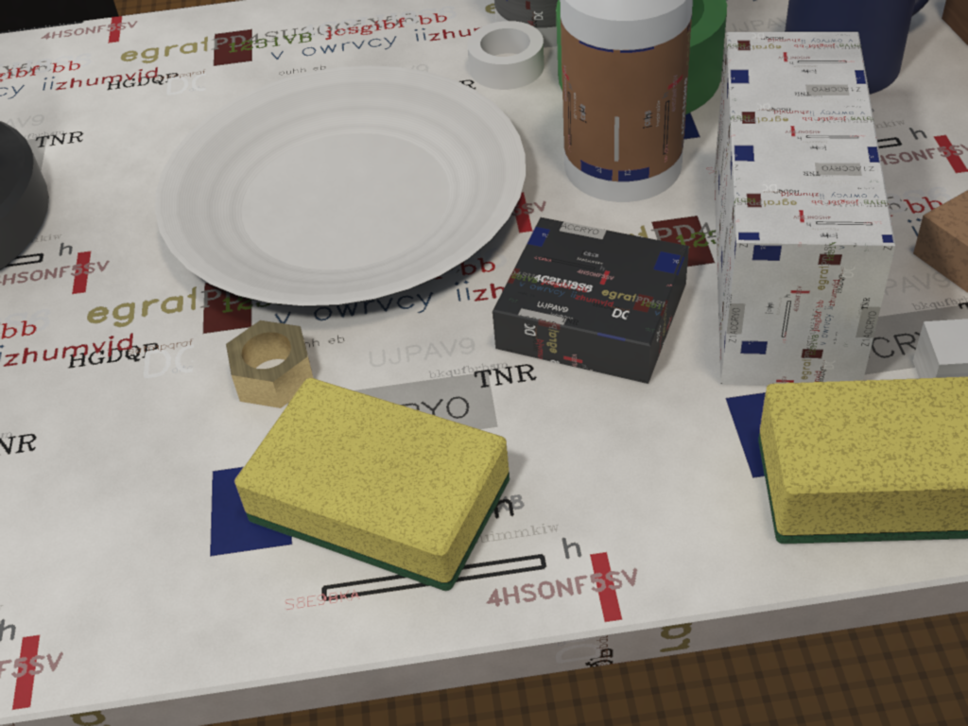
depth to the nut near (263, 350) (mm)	632
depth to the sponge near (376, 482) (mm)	542
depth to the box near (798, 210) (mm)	547
